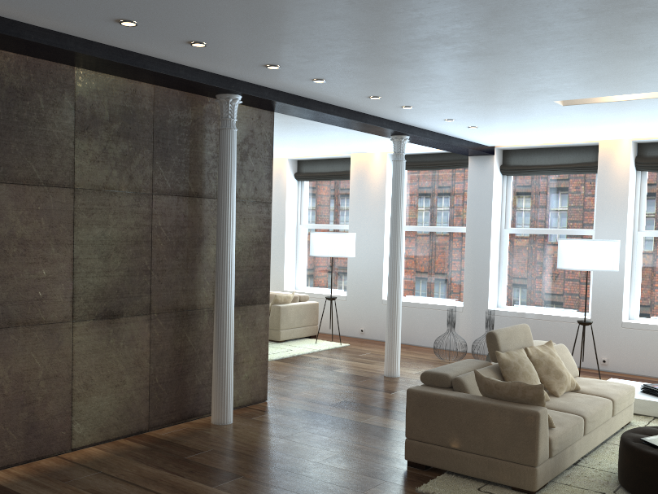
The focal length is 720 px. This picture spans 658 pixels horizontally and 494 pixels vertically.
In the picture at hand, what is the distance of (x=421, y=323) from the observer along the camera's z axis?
1117 centimetres

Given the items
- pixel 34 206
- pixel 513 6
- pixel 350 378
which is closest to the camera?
pixel 513 6

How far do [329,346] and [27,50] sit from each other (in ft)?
22.6

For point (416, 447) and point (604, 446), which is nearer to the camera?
point (416, 447)

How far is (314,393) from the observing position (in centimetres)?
768

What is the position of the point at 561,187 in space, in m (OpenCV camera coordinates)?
(3.26, -0.83, 10.31)

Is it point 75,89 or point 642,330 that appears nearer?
point 75,89

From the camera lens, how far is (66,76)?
5270mm

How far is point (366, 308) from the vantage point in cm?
1176

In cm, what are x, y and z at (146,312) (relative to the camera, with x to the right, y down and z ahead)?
(-152, 54, 594)

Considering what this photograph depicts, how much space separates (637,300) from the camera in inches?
381

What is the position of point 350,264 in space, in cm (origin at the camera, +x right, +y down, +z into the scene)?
(36, 30, 1194)

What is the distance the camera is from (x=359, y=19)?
4.35m

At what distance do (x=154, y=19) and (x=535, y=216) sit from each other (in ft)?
24.2

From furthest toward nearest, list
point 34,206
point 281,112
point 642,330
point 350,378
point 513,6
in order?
point 642,330 > point 350,378 > point 281,112 > point 34,206 > point 513,6

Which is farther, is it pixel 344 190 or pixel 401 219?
pixel 344 190

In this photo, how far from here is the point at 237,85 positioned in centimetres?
612

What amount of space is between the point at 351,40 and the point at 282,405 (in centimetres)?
376

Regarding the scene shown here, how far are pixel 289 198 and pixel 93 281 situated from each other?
7476 mm

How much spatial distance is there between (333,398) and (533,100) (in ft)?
11.6

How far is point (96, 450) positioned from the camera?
5451mm

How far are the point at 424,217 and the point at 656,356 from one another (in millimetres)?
3964

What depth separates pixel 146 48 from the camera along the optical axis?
513cm
